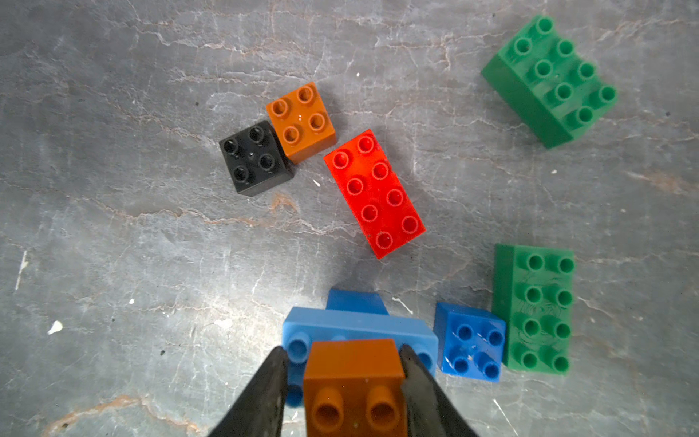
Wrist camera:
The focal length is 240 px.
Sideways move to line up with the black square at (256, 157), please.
5.2 cm to the left
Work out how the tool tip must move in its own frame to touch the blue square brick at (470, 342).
7.0 cm to the right, then 3.0 cm down, then 3.0 cm forward
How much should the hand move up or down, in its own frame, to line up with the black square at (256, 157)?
5.3 cm up
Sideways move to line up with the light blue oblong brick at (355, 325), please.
0.5 cm to the right
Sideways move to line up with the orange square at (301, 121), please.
2.5 cm to the left
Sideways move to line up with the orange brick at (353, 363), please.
0.3 cm to the right
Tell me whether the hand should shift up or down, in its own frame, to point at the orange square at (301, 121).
up
